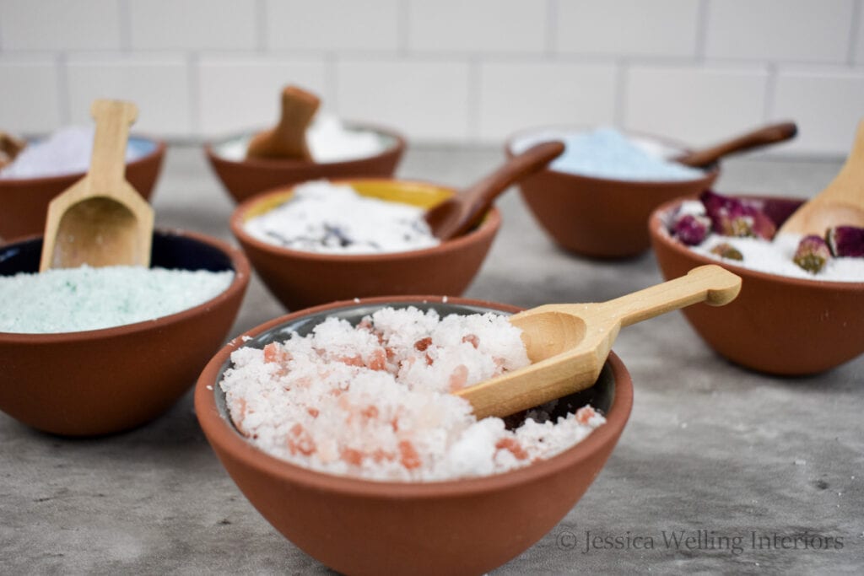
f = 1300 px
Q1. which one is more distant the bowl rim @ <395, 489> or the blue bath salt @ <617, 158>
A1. the blue bath salt

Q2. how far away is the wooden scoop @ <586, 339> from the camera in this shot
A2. around 37.0 cm

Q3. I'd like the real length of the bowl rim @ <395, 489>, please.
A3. around 10.6 cm

